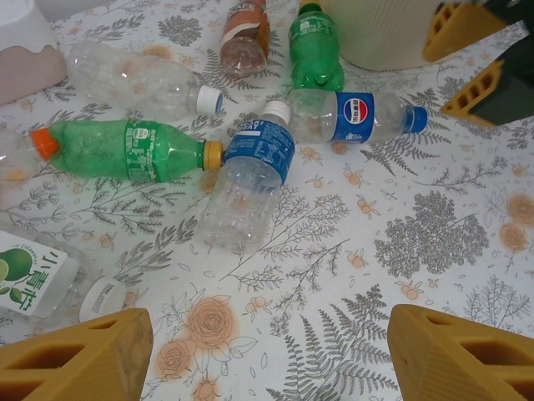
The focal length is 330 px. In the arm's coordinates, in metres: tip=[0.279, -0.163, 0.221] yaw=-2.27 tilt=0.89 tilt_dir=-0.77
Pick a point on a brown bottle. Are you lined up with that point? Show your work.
Brown bottle: pixel (244, 33)
Spot straight below the gripper: (251, 347)
Offset right in the picture ≈ -0.010 m
Offset up in the picture ≈ 0.318 m
Picture right, in the arm's axes = (cos(yaw), sin(yaw)) = (cos(-2.27), sin(-2.27)) = (-0.644, -0.765)
Picture up, in the arm's axes = (-sin(yaw), cos(yaw)) = (0.765, -0.644)
Move = offset right × picture right + offset up × picture up = -0.010 × (-0.644, -0.765) + 0.318 × (0.765, -0.644) = (0.250, -0.197) m
Target = tip + move = (0.279, -0.163) + (0.250, -0.197) = (0.529, -0.360) m
Distance to move = √(0.250² + (-0.197)²) = 0.318 m
Lined up (within 0.02 m)? 0.318 ≥ 0.02, so no
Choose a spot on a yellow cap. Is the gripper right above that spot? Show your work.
Yellow cap: pixel (214, 155)
Spot straight below the gripper: (251, 347)
Offset right in the picture ≈ -0.039 m
Offset up in the picture ≈ 0.170 m
Picture right, in the arm's axes = (cos(yaw), sin(yaw)) = (cos(-2.27), sin(-2.27)) = (-0.644, -0.765)
Picture up, in the arm's axes = (-sin(yaw), cos(yaw)) = (0.765, -0.644)
Move = offset right × picture right + offset up × picture up = -0.039 × (-0.644, -0.765) + 0.170 × (0.765, -0.644) = (0.155, -0.080) m
Target = tip + move = (0.279, -0.163) + (0.155, -0.080) = (0.434, -0.243) m
Distance to move = √(0.155² + (-0.080)²) = 0.174 m
Lined up (within 0.02 m)? 0.174 ≥ 0.02, so no
